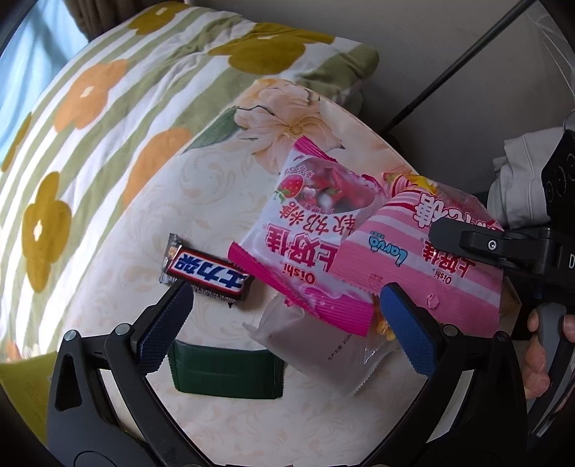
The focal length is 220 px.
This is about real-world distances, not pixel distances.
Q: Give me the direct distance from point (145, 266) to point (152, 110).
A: 0.402 meters.
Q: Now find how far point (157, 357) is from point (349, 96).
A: 0.471 meters.
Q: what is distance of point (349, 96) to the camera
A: 0.381 meters.
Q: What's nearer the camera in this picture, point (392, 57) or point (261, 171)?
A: Point (261, 171).
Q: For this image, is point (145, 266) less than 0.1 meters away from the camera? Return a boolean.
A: False
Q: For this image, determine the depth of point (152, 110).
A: 0.377 meters.
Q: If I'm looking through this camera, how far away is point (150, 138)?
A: 0.336 meters.
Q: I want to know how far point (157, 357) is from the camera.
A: 0.063 meters.
